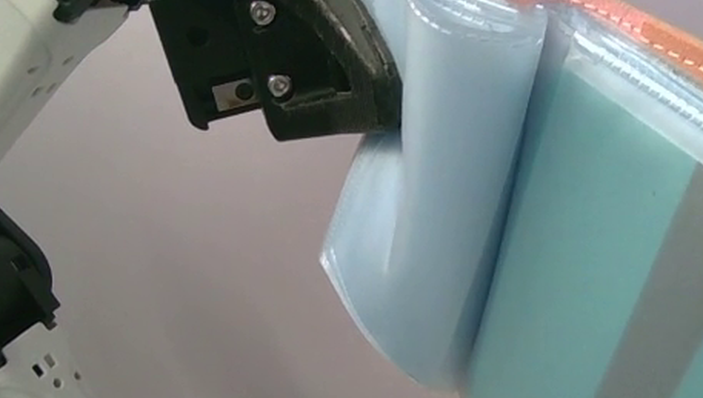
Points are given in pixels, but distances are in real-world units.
need distance point 403,314 to point 585,205
Answer:
2.1 inches
So how far is point 488,69 from point 105,271?
Answer:
27.0 inches
Please determine how far apart point 486,366 and point 177,306 are.
Answer:
25.0 inches
Which is closest to the camera between point 177,306 and point 588,383?
Answer:
point 588,383
As seen in the photo, which lies farther from the camera: point 403,314 or point 585,205?
Answer:
point 403,314
Out of point 488,69 and point 105,271, which one is the farther away?
Answer:
point 105,271
depth from camera for point 486,366
Answer:
5.8 inches
